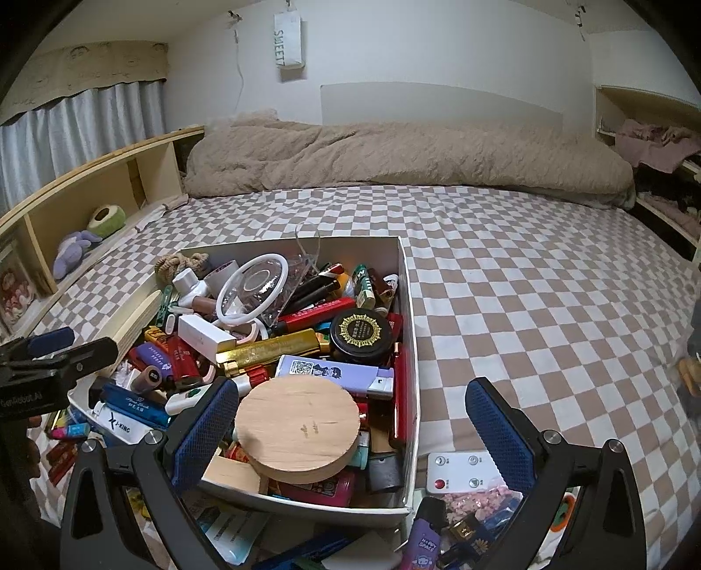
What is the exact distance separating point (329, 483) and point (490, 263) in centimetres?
44.3

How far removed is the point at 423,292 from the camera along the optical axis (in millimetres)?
390

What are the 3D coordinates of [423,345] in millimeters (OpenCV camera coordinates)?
(82, 51, 309)

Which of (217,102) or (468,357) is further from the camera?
(217,102)

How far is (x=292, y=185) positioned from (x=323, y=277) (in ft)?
2.455

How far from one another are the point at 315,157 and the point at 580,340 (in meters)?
0.927

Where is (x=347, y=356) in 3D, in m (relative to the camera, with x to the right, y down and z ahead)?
(-0.004, 0.039, 0.189)

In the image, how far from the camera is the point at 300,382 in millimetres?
152

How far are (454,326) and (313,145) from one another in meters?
0.860

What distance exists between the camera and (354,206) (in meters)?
0.677

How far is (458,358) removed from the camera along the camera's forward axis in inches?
11.31

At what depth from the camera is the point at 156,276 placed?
0.915ft

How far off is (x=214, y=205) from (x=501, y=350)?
0.921 meters

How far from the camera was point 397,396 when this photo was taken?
168mm

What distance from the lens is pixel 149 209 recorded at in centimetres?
81.4

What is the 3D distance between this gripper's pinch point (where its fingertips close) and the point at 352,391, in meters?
0.040

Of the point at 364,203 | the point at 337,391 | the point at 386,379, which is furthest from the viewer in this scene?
the point at 364,203

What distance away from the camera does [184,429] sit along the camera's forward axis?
0.218ft

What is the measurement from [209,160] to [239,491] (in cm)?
111.5

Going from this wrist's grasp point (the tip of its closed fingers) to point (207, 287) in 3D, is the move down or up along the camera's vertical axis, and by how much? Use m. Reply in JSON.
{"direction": "up", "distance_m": 0.053}

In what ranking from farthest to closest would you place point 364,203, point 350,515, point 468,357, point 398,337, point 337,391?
point 364,203 → point 468,357 → point 398,337 → point 337,391 → point 350,515

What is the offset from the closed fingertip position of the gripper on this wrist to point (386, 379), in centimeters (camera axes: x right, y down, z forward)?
(2.0, 1.5, 4.2)

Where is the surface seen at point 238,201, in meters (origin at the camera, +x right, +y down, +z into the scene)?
(-0.390, -0.339, 0.818)

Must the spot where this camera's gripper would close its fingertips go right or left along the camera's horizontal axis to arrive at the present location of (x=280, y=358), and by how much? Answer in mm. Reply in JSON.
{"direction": "left", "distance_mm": 50}

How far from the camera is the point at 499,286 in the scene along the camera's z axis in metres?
0.386

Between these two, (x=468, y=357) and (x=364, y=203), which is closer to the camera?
(x=468, y=357)
